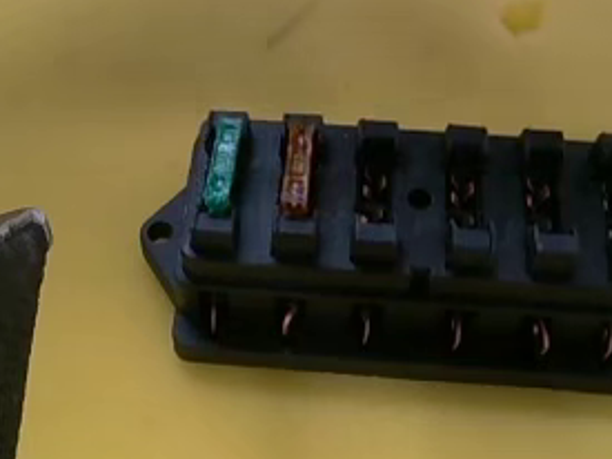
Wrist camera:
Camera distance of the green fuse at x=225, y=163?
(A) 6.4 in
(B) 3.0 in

A

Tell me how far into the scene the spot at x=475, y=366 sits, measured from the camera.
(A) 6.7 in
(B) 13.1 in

A

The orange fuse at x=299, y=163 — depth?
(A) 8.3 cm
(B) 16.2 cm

B

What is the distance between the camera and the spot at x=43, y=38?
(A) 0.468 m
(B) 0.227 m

B

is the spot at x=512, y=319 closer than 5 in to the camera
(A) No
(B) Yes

A

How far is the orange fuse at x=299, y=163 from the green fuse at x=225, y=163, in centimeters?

1.4 cm.

